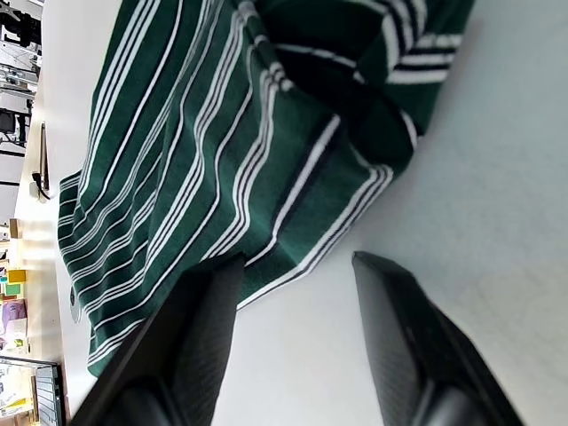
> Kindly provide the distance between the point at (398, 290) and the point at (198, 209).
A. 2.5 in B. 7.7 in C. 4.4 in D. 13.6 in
C
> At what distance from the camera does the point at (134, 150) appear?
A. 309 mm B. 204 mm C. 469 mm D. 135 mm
B
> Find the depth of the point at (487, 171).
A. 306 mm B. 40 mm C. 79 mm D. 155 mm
C
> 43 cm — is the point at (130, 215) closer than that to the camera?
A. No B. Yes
B
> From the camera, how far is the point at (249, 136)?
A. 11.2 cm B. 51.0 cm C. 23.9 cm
A
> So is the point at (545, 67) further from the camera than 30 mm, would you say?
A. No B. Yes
B
